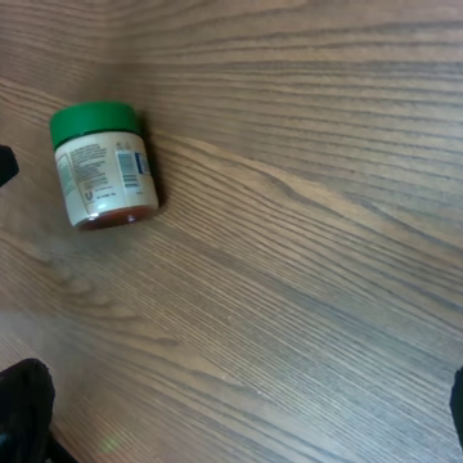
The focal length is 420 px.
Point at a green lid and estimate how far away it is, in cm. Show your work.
Location: (99, 116)
Edges: (51, 128), (135, 115)
Size in the image = √((135 - 51)² + (128 - 115)²) = 85 px
Real size ≈ 6.2 cm
Depth = focal length · real size / size in the image = 420 · 6.2 / 85 = 30.6 cm
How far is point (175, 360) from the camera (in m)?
0.355
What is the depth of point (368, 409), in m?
0.268
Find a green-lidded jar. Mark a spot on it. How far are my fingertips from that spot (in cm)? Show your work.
Where the fingertips would meet: at (253, 382), depth ≈ 9.5 cm
Green-lidded jar: at (108, 188), depth ≈ 29.1 cm
Forward = object depth - fingertip depth = 29.1 - 9.5 = 19.6 cm
Right of the fingertips ≈ -10.2 cm
Down from the fingertips ≈ -6.4 cm
Straight-line distance = √(forward² + right² + down²) = √(19.6² + (-10.2)² + (-6.4)²) = 23.0 cm
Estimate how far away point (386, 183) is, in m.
0.248
